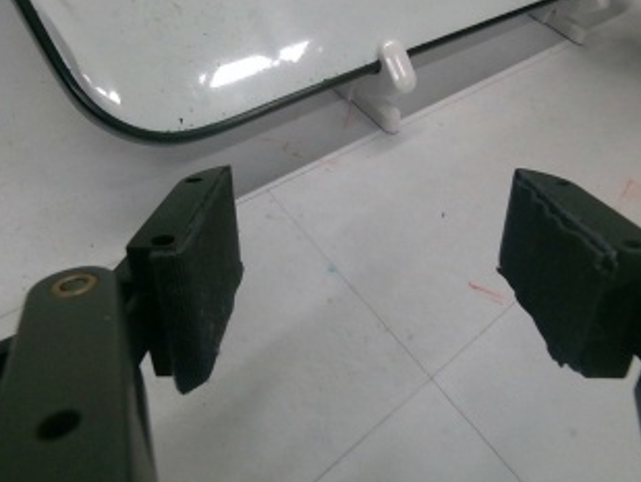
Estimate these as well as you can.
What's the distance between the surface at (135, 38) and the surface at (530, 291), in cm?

13.5 cm

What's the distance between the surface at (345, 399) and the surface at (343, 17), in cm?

14.4 cm

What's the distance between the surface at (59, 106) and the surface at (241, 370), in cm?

13.9 cm

